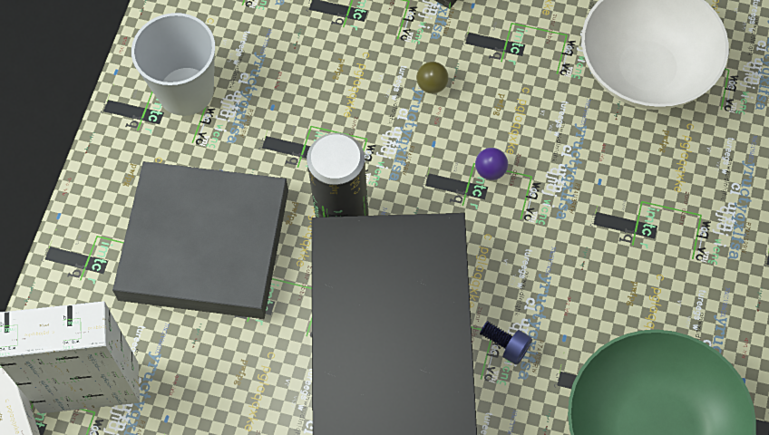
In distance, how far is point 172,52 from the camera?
1.458 m

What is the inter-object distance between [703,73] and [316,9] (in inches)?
16.24

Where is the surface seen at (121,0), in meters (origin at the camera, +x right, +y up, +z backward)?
(-0.417, 0.345, -2.243)

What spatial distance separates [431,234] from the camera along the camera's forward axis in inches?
52.57

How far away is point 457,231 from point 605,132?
0.709 feet

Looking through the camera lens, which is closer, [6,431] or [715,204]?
[6,431]

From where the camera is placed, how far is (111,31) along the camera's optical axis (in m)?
2.219

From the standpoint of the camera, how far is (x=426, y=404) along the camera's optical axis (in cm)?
126.6

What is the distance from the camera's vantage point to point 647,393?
4.349 ft

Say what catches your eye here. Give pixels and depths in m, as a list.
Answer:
- ball (491, 163): 1.398 m

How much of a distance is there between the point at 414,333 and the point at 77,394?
0.314m

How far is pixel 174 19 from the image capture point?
1418 mm

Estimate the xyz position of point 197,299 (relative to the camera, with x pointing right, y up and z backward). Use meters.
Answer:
(-0.178, -0.078, -1.346)

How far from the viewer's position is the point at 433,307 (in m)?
1.304

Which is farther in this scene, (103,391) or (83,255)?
(83,255)

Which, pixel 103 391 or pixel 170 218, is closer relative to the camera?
pixel 103 391

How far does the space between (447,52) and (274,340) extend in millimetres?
364

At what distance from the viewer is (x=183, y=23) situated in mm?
1422
